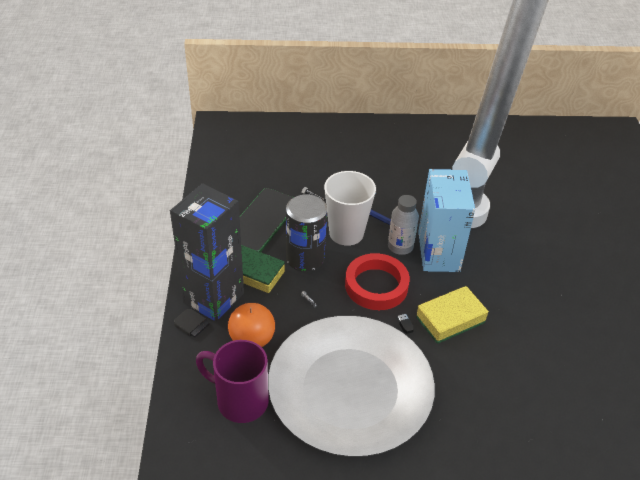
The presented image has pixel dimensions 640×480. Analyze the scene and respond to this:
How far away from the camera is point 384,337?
45.55 inches

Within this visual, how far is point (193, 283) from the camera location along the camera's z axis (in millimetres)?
1154

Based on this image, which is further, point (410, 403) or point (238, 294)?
point (238, 294)

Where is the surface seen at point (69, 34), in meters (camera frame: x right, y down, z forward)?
(-1.142, -0.937, 3.426)

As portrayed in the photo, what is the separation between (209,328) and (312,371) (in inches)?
7.11

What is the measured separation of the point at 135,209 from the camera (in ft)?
8.591

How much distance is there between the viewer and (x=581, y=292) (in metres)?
1.256

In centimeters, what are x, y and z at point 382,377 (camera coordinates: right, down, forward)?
(9.3, 20.5, 111.8)

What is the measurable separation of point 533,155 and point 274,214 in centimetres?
55.1

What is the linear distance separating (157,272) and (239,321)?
136.2 centimetres

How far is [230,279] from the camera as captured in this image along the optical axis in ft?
3.830

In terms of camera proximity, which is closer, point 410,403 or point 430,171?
point 410,403

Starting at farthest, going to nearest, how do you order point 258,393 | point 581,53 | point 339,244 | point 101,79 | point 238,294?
point 101,79, point 581,53, point 339,244, point 238,294, point 258,393

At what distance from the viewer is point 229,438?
1.043 meters

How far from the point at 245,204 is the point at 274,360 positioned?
1.218ft

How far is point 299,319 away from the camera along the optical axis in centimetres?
119.6

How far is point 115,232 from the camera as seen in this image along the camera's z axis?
2.535 metres
